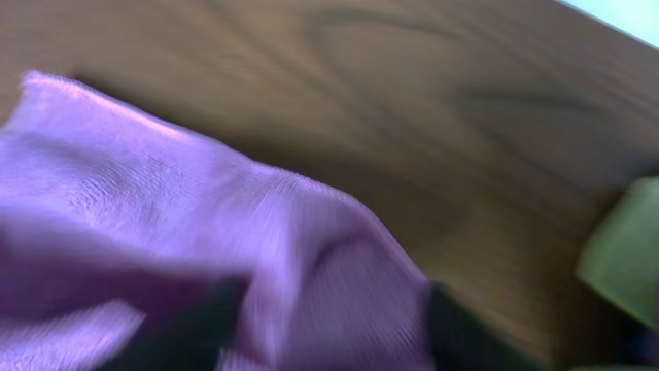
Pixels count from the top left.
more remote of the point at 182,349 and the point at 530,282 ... the point at 530,282
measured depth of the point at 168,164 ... 19 cm
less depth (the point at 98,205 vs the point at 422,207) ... the point at 98,205
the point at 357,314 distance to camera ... 18 cm
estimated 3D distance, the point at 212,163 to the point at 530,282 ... 20 cm
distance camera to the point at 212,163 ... 19 cm
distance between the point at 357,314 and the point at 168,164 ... 13 cm
